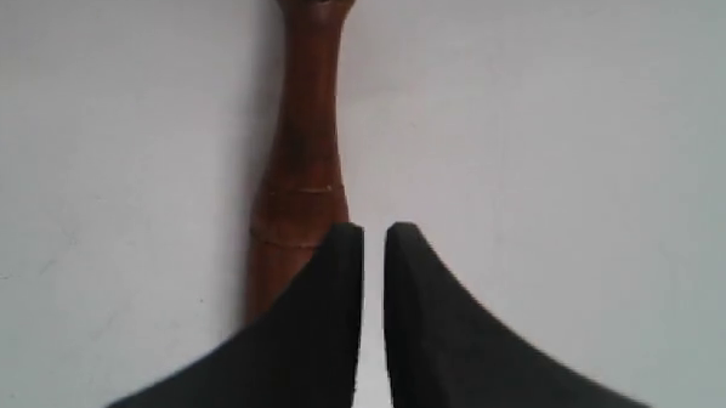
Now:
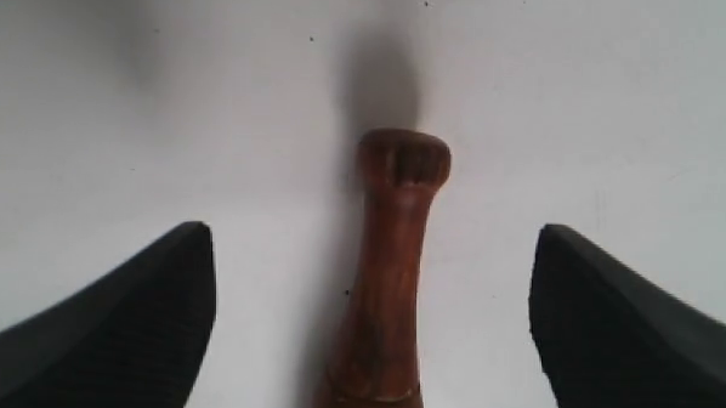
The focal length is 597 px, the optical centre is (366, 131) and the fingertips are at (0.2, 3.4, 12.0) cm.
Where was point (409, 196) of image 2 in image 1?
[321, 11]
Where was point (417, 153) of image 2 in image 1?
out of view
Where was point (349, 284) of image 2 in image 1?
[275, 108]
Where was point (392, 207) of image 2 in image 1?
[306, 22]
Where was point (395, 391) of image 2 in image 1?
[317, 184]
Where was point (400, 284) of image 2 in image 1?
[317, 91]
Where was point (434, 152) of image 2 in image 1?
out of view
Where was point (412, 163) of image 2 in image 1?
out of view
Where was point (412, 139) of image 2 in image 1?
out of view
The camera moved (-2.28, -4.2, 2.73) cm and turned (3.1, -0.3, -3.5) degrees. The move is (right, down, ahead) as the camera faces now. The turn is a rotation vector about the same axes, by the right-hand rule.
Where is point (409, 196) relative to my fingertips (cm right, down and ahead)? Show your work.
Match in image 1: (321, 11)
Lens distortion: small
Without the rotation = (321, 11) rotated by (-3.1, 0.3, 3.5) degrees = (331, 42)
Disparity in y = 42 - 196 = -154 px
Pixels from centre = 42 - 131 = -89 px
Depth = (focal length × move down - pixels from centre × move ahead) / disparity = (597 × (-4.2) - (-89) × 2.73) / (-154) = (-2507.4 - (-242.97)) / (-154) = -2264.43 / (-154) = 14.7 cm
Right of the camera = (x - centre x) × depth / focal length = (409 - 366) × 14.7 / 597 = 1.1 cm
Down from the camera = (y - centre y) × depth / focal length = (196 - 131) × 14.7 / 597 = 1.6 cm
From the fingertips = (right, down, depth) - fingertips = (1.1, 1.6, 14.7) - (0.2, 3.4, 12.0) = (0.9, -1.8, 2.7) cm
Between the fingers? no
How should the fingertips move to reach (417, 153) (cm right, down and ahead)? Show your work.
Match in image 1: out of view, so can't triangulate
Depth by eye ≈ 15.2 cm
Right of the camera = (x - centre x) × depth / focal length = (417 - 366) × 15.2 / 597 = 1.3 cm
Down from the camera = (y - centre y) × depth / focal length = (153 - 131) × 15.2 / 597 = 0.6 cm
From the fingertips = (right, down, depth) - fingertips = (1.3, 0.6, 15.2) - (0.2, 3.4, 12.0) = (1.1, -2.8, 3.2) cm
Between the fingers? no
